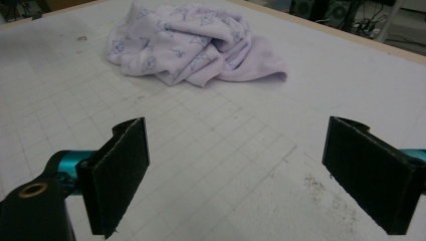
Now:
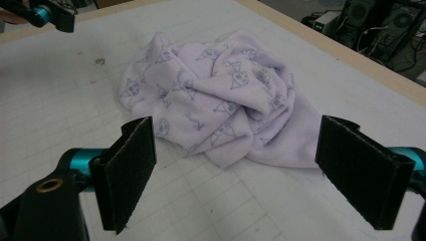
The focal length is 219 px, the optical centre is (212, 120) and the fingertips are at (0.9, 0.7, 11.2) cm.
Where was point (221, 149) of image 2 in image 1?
[199, 72]
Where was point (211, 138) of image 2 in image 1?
[190, 65]
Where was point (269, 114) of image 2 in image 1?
[233, 45]
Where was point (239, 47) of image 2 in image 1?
[203, 8]
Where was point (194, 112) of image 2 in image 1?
[174, 46]
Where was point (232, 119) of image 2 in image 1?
[205, 51]
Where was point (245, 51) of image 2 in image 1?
[209, 12]
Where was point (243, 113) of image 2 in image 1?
[213, 47]
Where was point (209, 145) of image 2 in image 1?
[189, 70]
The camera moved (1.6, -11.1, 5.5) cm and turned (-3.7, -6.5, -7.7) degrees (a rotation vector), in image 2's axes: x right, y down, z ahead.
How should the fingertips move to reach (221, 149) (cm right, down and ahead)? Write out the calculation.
Match in image 1: (199, 72)
Lens distortion: small
With the camera's turn undone = (199, 72) rotated by (3.7, 6.5, 7.7) degrees = (231, 57)
Shift in y = 57 - 149 = -92 px
Pixels from centre = 57 - 120 = -63 px
Depth = (focal length * move down - pixels from centre * move ahead) / shift = (219 * (-11.1) - (-63) * 5.5) / (-92) = (-2430.9 - (-346.5)) / (-92) = -2084.4 / (-92) = 22.7 cm
Right of the camera = (x - centre x) * depth / focal length = (221 - 212) * 22.7 / 219 = 0.9 cm
Down from the camera = (y - centre y) * depth / focal length = (149 - 120) * 22.7 / 219 = 3.0 cm
From the fingertips = (right, down, depth) - fingertips = (0.9, 3.0, 22.7) - (0.9, 0.7, 11.2) = (0.0, 2.3, 11.5) cm
Between the fingers? no
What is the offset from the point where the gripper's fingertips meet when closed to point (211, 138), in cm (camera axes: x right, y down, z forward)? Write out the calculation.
Match in image 1: (190, 65)
Lens distortion: small
With the camera's turn undone = (190, 65) rotated by (3.7, 6.5, 7.7) degrees = (223, 49)
Shift in y = 49 - 138 = -89 px
Pixels from centre = 49 - 120 = -71 px
Depth = (focal length * move down - pixels from centre * move ahead) / shift = (219 * (-11.1) - (-71) * 5.5) / (-89) = (-2430.9 - (-390.5)) / (-89) = -2040.4 / (-89) = 22.9 cm
Right of the camera ≈ -0.2 cm
Down from the camera ≈ 2.0 cm
From the fingertips = (right, down, depth) - fingertips = (-0.2, 2.0, 22.9) - (0.9, 0.7, 11.2) = (-1.1, 1.3, 11.7) cm
Between the fingers? no
